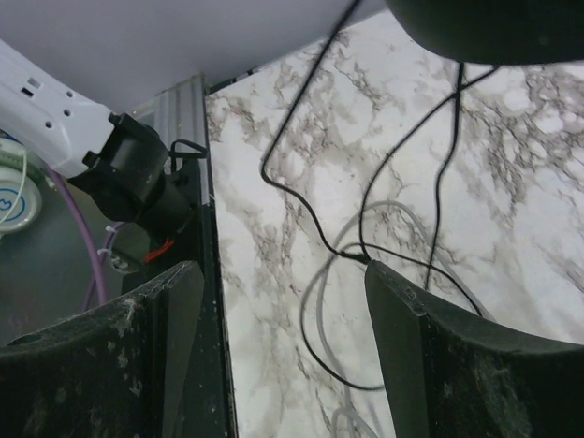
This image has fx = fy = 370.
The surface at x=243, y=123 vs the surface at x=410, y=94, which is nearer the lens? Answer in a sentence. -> I'd say the surface at x=410, y=94.
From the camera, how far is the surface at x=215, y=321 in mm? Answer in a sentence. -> I'd say 370mm.
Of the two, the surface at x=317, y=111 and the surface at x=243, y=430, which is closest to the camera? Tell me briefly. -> Closer: the surface at x=243, y=430
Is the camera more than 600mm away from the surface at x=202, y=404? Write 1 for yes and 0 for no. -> 0
